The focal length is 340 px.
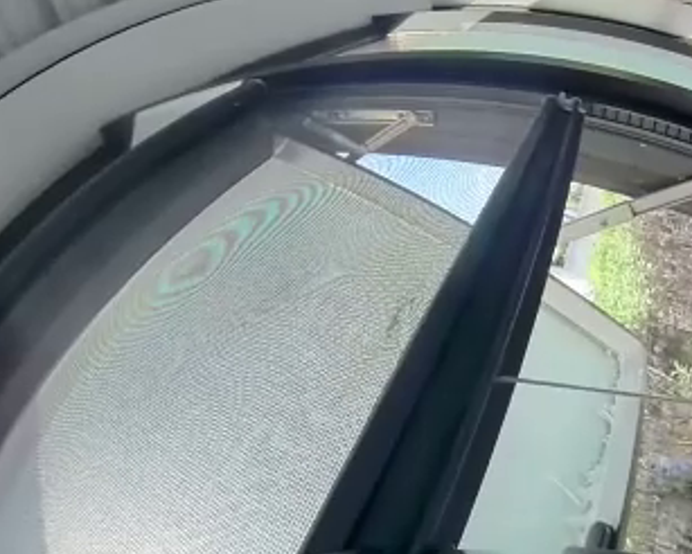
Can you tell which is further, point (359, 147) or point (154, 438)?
point (359, 147)

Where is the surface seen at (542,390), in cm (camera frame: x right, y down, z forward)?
(28.4, 15.3, 42.2)

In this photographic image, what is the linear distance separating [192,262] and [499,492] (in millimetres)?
517

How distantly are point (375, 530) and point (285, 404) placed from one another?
309mm

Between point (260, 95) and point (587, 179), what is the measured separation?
20.67 inches

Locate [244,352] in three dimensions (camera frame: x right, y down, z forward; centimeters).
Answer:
(-12.6, 8.8, 41.3)

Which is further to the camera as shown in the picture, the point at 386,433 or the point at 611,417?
the point at 611,417

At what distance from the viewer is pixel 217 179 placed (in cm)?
56.2

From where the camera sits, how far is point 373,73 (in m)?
0.49

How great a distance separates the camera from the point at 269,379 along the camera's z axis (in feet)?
1.29

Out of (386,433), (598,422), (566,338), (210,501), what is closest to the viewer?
(386,433)

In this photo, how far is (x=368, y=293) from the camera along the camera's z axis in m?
0.48

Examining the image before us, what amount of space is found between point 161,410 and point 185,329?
107 millimetres

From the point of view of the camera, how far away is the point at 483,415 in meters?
0.10

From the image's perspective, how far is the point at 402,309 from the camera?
476 millimetres

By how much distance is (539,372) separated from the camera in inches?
17.32

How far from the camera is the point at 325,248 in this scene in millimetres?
527
